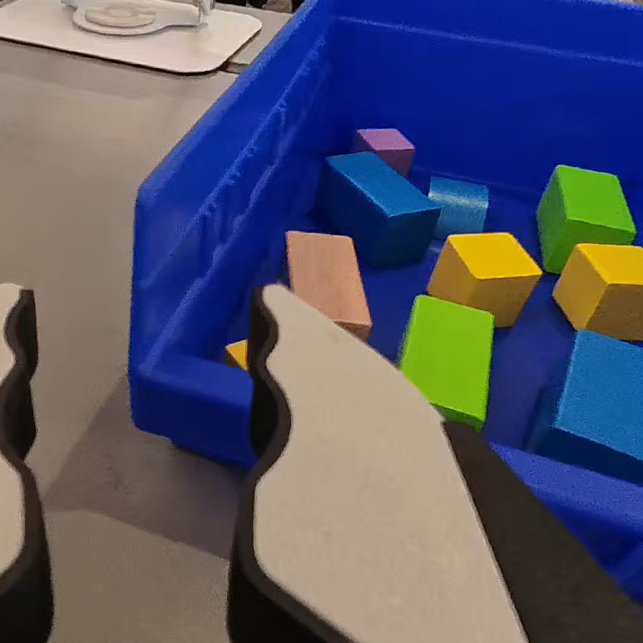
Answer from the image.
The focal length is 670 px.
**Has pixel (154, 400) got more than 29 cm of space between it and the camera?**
No.

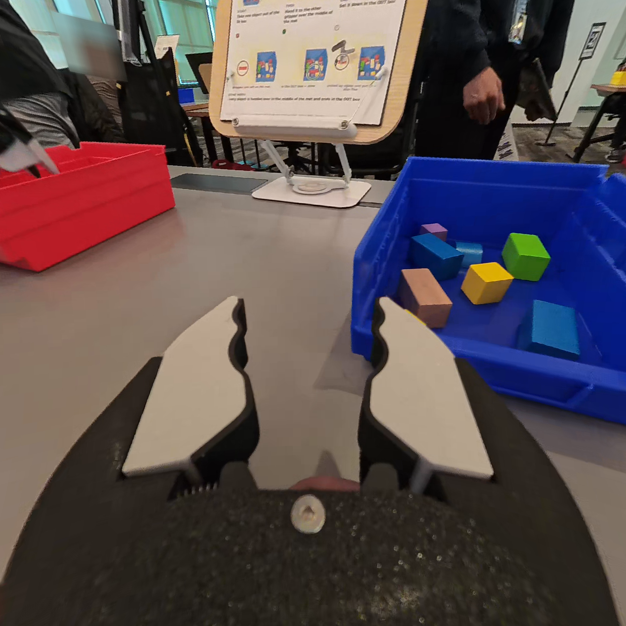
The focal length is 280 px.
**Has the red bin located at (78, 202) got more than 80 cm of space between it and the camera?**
No.

